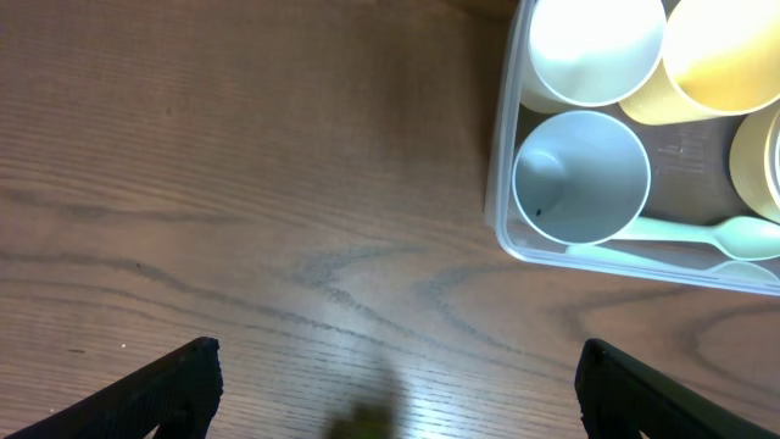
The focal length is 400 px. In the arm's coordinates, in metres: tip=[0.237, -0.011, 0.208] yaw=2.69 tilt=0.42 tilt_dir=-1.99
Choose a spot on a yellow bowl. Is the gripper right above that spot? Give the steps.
Yellow bowl: at (753, 160)
Where the gripper would land: (394, 252)
Gap right in the picture ≈ 0.246 m
Gap up in the picture ≈ 0.070 m
Picture right, in the arm's axes = (cos(yaw), sin(yaw)) = (cos(2.69), sin(2.69)) = (-0.900, 0.436)
Picture up, in the arm's axes = (-sin(yaw), cos(yaw)) = (-0.436, -0.900)
Move = gap right × picture right + gap up × picture up = 0.246 × (-0.900, 0.436) + 0.070 × (-0.436, -0.900) = (-0.252, 0.044) m
Goal = tip + move = (0.237, -0.011) + (-0.252, 0.044) = (-0.015, 0.033) m
Distance to move = √((-0.252)² + 0.044²) = 0.256 m
Lined up (within 0.02 m)? 0.256 ≥ 0.02, so no
